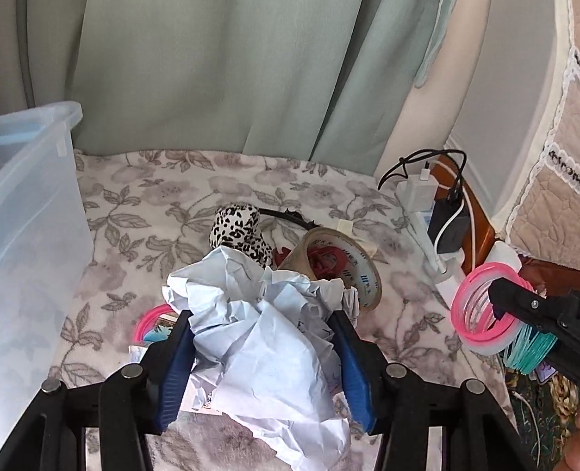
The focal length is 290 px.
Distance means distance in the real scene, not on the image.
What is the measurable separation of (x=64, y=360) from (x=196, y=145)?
0.35 metres

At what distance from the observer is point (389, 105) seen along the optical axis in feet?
1.30

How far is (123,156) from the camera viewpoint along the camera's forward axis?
0.40 meters

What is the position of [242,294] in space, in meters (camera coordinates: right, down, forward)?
(-0.018, 0.022, 0.105)

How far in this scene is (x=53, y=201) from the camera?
0.554ft

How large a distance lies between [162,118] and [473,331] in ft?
1.50

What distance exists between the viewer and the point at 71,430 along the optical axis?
1.86 inches

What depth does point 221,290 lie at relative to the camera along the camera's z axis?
101 millimetres

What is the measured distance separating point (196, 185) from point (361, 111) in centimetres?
26.6

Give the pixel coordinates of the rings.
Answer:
[475,314]

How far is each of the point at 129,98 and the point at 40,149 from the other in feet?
0.85

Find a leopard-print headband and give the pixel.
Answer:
(237, 226)

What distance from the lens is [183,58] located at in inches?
11.92

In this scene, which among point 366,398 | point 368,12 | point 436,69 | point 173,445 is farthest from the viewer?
point 436,69

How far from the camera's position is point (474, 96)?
13.05 inches

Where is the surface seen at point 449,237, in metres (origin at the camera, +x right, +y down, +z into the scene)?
(0.205, 0.001, 0.325)

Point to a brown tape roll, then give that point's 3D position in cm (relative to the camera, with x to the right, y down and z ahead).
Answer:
(336,259), at (4.3, 2.2, 25.8)

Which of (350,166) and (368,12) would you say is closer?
(368,12)

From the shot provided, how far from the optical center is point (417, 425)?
5.3 cm

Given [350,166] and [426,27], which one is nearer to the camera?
[426,27]
